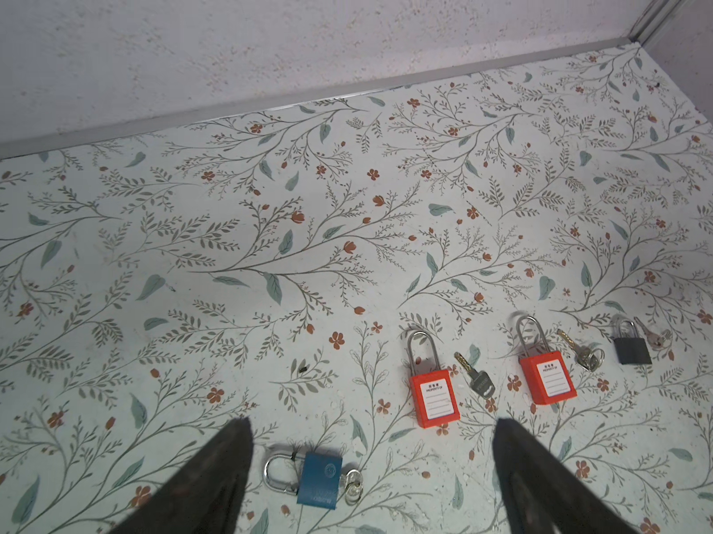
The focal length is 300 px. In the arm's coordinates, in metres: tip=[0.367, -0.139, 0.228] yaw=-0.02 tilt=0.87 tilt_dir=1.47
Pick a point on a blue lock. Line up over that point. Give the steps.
Blue lock: pixel (319, 479)
Where the gripper would land: (348, 411)
Error right in the picture ≈ -0.025 m
Error up in the picture ≈ -0.051 m
Picture right, in the arm's axes = (cos(yaw), sin(yaw)) = (cos(-0.02), sin(-0.02)) = (1.000, -0.020)
Picture up, in the arm's axes = (-sin(yaw), cos(yaw)) = (0.020, 1.000)
Move = error right * picture right + error up * picture up = -0.025 * (1.000, -0.020) + (-0.051) * (0.020, 1.000) = (-0.026, -0.050) m
New position = tip + move = (0.367, -0.139) + (-0.026, -0.050) = (0.341, -0.189) m
Distance to move = sqrt((-0.026)^2 + (-0.050)^2) = 0.056 m
Lined up to begin with (within 0.02 m)? 0.056 >= 0.02, so no
